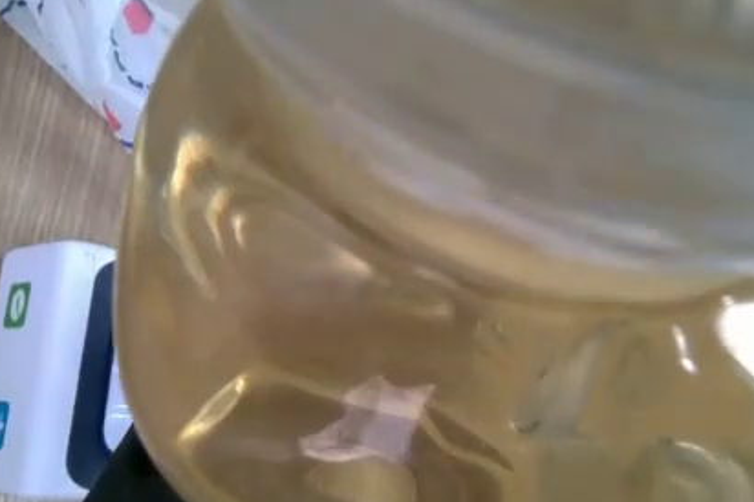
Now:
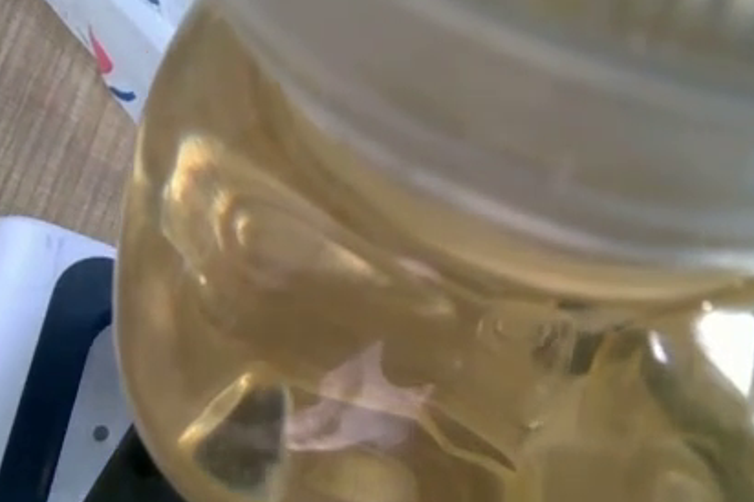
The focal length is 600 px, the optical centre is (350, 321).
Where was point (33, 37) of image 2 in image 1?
[60, 108]
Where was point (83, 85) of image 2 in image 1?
[96, 136]
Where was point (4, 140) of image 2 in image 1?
[50, 183]
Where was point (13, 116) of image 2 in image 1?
[53, 166]
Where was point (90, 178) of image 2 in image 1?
[108, 203]
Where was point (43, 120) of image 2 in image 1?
[73, 166]
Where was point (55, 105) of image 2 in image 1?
[80, 154]
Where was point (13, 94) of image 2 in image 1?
[52, 151]
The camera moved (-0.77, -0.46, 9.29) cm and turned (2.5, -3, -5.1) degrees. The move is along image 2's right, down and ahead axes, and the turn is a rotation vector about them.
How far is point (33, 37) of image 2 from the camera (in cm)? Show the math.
Same point in image 1: (60, 108)
Lens distortion: small
Corrected for the turn = (60, 108) rotated by (-2.5, 3, 5.1) degrees = (120, 119)
Shift in x = 120 − 33 = 87 px
Pixels from centre = 120 − 350 = -230 px
Depth = (focal length × move right − pixels from centre × move ahead) ÷ shift = (600 × (-0.77) − (-230) × 9.29) ÷ 87 = (-462 − (-2136.7)) ÷ 87 = 1674.7 ÷ 87 = 19.2 cm
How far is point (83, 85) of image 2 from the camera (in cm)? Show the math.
Same point in image 1: (96, 136)
Lens distortion: small
Corrected for the turn = (96, 136) rotated by (-2.5, 3, 5.1) degrees = (151, 148)
Shift in x = 151 − 83 = 68 px
Pixels from centre = 151 − 350 = -199 px
Depth = (focal length × move right − pixels from centre × move ahead) ÷ shift = (600 × (-0.77) − (-199) × 9.29) ÷ 68 = (-462 − (-1848.71)) ÷ 68 = 1386.71 ÷ 68 = 20.4 cm
